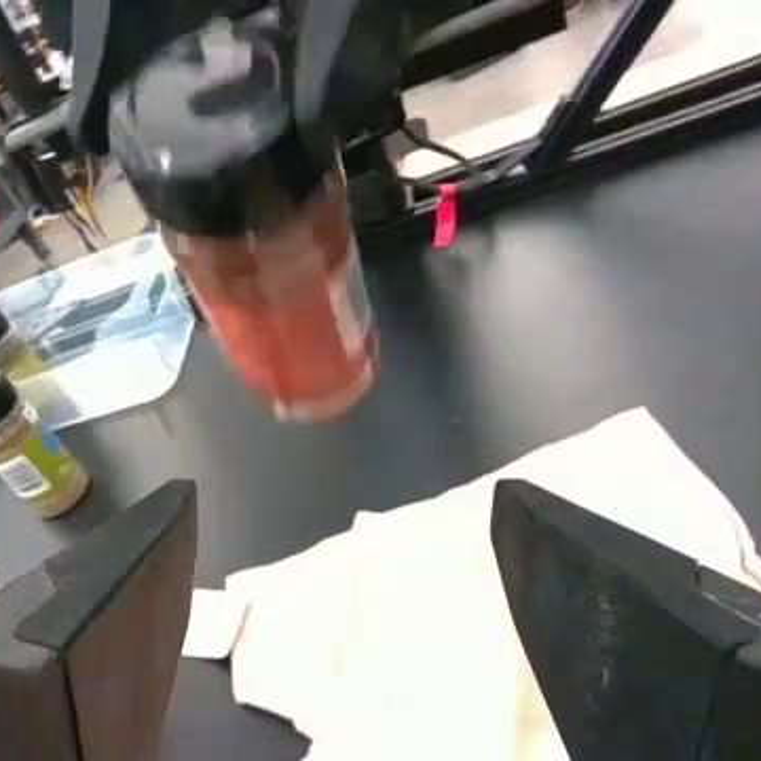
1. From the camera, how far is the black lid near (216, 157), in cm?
Maybe 12.6 centimeters.
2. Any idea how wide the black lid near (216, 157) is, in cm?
Best guess: 3.5 centimeters.
